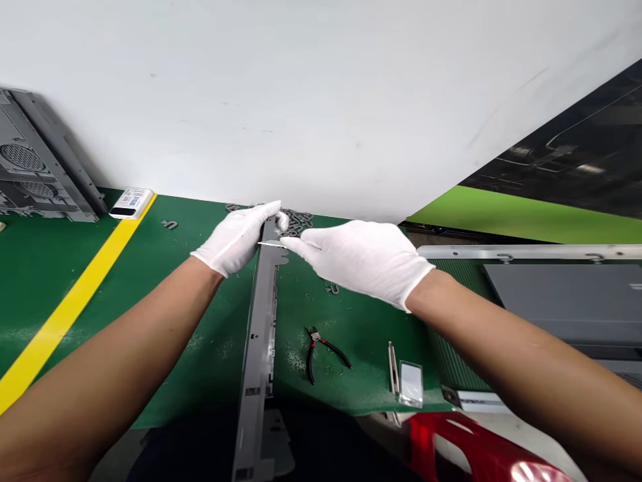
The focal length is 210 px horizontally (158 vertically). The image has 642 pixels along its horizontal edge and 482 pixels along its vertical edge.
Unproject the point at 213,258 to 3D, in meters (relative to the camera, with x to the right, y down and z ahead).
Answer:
(-0.125, 0.026, 0.236)

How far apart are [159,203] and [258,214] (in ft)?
1.933

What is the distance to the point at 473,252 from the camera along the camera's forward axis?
672mm

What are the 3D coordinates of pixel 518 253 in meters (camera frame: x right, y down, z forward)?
(0.552, 0.048, 0.646)

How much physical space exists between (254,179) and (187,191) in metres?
0.228

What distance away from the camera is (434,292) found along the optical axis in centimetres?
18.0

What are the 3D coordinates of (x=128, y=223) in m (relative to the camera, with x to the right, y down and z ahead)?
(-0.561, -0.066, 0.576)

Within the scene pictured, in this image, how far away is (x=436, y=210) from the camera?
1.117m

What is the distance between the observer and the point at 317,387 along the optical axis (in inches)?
18.97

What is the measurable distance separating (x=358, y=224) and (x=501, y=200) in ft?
3.488

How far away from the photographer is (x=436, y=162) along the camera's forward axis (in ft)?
1.915

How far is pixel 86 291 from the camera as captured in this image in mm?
468

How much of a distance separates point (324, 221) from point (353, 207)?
0.139m

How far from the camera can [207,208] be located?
69.2 cm

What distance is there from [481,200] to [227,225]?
3.612 ft

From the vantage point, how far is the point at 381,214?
0.827 meters

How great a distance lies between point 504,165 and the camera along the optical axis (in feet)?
3.761
